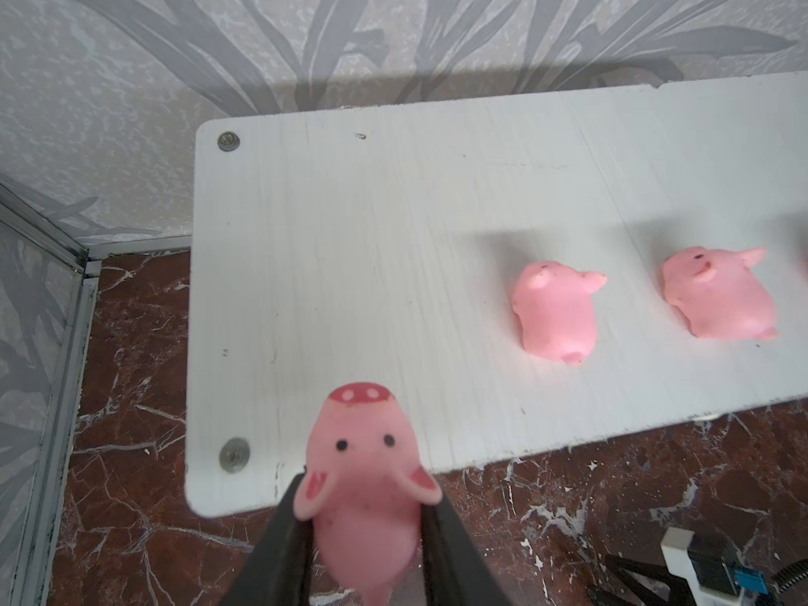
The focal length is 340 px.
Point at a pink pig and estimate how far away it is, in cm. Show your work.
Position in the image: (368, 485)
Edges: (307, 465), (420, 517)
Size in pixels = √((420 − 307)² + (517 − 465)²) = 124 px
True size ≈ 2.9 cm
Distance = focal length × true size / size in pixels = 340 × 2.9 / 124 = 8.0 cm
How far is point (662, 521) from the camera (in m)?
0.45
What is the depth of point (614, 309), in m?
0.17
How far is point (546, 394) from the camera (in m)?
0.16
